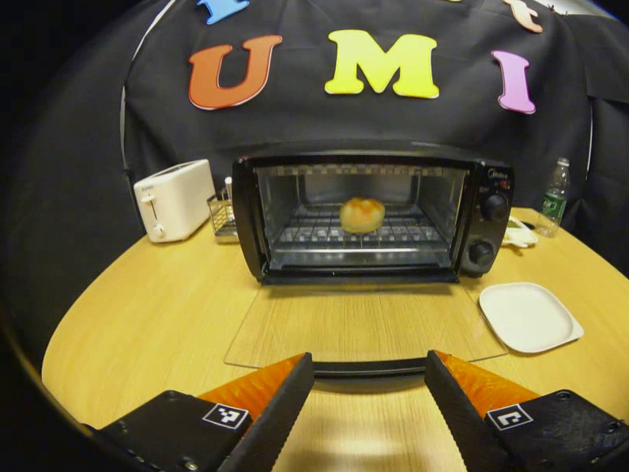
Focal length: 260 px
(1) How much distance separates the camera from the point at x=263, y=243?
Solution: Approx. 12.3 inches
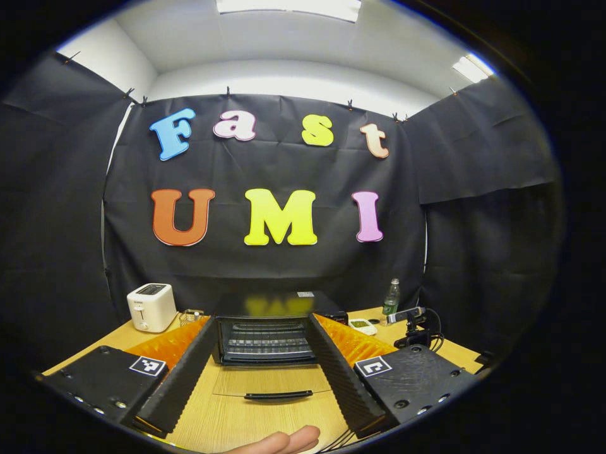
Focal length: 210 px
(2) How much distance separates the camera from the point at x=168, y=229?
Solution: Approx. 28.5 inches
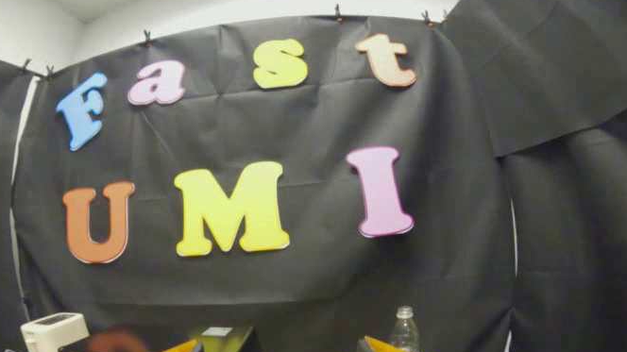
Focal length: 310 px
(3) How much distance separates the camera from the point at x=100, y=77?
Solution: Approx. 38.9 inches
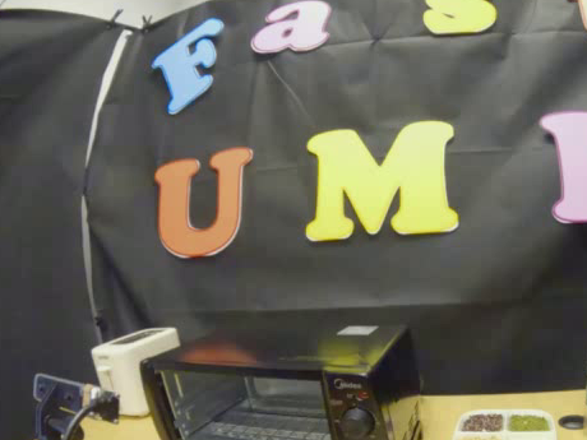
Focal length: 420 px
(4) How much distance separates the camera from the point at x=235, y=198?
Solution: Approx. 41.8 inches
